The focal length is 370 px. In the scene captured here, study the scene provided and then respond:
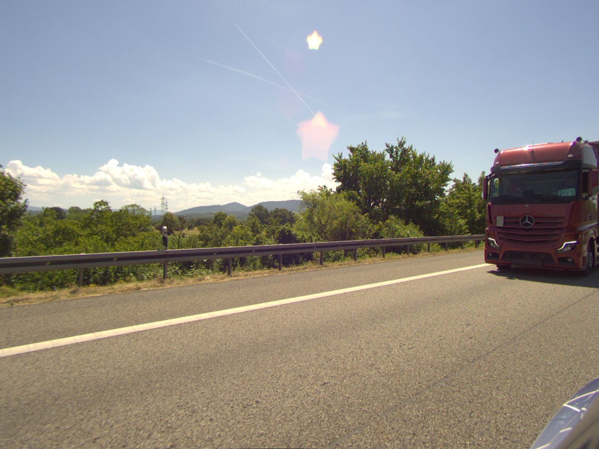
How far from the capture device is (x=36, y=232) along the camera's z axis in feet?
39.1

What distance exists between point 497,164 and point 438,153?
887 inches

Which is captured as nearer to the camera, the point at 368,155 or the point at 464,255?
the point at 464,255

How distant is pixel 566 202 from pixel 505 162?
2050 mm

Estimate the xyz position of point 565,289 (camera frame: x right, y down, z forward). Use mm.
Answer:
(5805, 1376, 8519)

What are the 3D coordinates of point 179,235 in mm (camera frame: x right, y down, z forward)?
(-4603, 425, 13998)

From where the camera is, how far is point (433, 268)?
12252mm

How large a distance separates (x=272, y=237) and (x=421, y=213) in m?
14.5

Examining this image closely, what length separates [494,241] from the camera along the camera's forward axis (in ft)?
39.9

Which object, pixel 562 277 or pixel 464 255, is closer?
pixel 562 277

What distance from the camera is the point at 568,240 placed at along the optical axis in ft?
35.0

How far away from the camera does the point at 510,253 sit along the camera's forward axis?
11769mm

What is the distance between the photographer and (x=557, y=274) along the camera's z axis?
37.0 ft

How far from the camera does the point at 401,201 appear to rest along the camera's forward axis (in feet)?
95.6

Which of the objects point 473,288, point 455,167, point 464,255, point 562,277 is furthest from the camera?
point 455,167

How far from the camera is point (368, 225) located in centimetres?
2400

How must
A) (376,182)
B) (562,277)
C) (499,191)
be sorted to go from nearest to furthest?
(562,277) < (499,191) < (376,182)

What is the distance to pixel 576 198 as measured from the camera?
10631 mm

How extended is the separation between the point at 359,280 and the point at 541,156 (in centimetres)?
663

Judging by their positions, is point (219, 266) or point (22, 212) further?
point (219, 266)

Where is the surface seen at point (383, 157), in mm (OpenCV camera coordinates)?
(6184, -4811, 27969)

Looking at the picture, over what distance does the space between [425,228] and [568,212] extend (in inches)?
727

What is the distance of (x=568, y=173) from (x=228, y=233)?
12.7 metres
